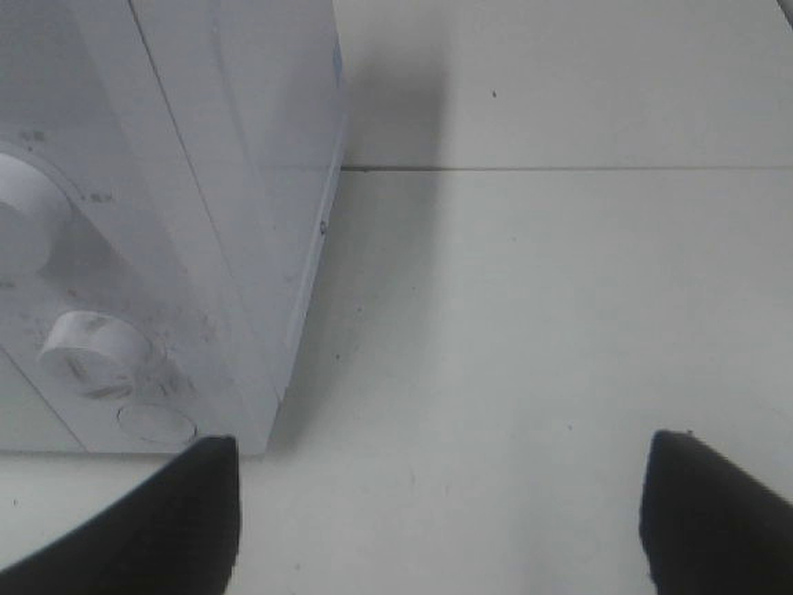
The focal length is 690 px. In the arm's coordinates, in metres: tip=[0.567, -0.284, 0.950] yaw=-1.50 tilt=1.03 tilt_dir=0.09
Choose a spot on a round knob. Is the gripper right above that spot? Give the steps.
Round knob: at (35, 207)
Where the gripper would land: below the picture
Gap right in the picture: about -0.124 m
Gap up in the picture: about 0.108 m
Picture right, in the arm's axes = (cos(yaw), sin(yaw)) = (cos(-1.50), sin(-1.50)) = (0.071, -0.997)
Picture up, in the arm's axes = (-sin(yaw), cos(yaw)) = (0.997, 0.071)
Move = gap right * picture right + gap up * picture up = -0.124 * (0.071, -0.997) + 0.108 * (0.997, 0.071) = (0.099, 0.131) m
Target = tip + move = (0.567, -0.284) + (0.099, 0.131) = (0.666, -0.153) m
Distance to move = sqrt(0.099^2 + 0.131^2) = 0.164 m
Lined up (within 0.02 m)? 0.164 >= 0.02, so no
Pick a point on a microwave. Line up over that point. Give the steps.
Microwave: at (173, 130)
Where the gripper would land: below the picture
Gap right in the picture: about -0.091 m
Gap up in the picture: about 0.146 m
Picture right, in the arm's axes = (cos(yaw), sin(yaw)) = (cos(-1.50), sin(-1.50)) = (0.071, -0.997)
Picture up, in the arm's axes = (-sin(yaw), cos(yaw)) = (0.997, 0.071)
Move = gap right * picture right + gap up * picture up = -0.091 * (0.071, -0.997) + 0.146 * (0.997, 0.071) = (0.139, 0.101) m
Target = tip + move = (0.567, -0.284) + (0.139, 0.101) = (0.706, -0.183) m
Distance to move = sqrt(0.139^2 + 0.101^2) = 0.172 m
Lined up already (within 0.02 m)? 0.172 >= 0.02, so no
